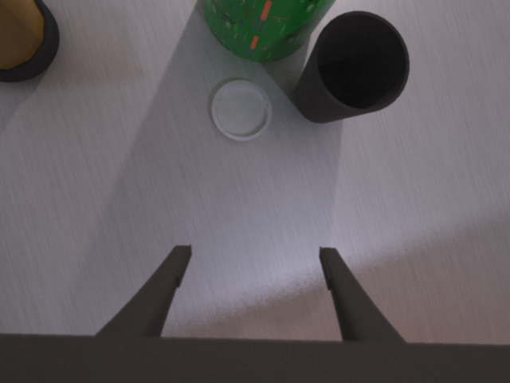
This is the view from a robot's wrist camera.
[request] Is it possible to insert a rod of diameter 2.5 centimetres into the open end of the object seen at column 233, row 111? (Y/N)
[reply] Y.
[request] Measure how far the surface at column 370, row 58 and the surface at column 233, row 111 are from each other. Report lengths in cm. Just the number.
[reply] 13.9
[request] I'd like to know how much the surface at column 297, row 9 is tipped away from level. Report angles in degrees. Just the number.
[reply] 89
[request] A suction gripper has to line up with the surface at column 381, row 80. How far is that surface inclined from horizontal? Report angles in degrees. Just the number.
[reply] 83
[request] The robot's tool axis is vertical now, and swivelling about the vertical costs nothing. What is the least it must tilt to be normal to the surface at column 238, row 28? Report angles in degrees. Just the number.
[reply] 89
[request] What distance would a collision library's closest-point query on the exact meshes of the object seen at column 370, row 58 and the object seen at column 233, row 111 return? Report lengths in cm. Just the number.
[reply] 2.8
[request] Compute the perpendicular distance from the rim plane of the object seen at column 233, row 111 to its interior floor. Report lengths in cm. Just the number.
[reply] 0.7
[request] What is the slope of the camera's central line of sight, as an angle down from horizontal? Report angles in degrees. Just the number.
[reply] 81
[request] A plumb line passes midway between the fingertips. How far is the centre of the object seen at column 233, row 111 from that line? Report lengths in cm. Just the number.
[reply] 11.1
